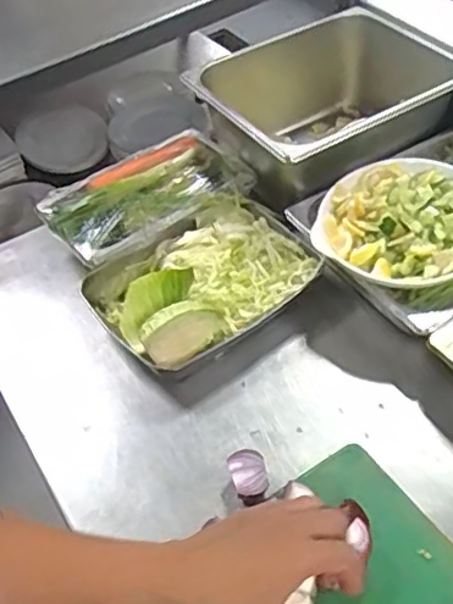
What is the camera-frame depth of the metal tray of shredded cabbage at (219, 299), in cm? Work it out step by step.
Edges: (112, 337), (289, 229)
True size across the line of sight ≈ 25.2 cm
Size in the image = √((289 − 112)² + (337 − 229)²) = 207 px
Focal length ≈ 680 px
Distance from the camera = focal length × true size / size in the image = 680 × 25.2 / 207 = 82.8 cm
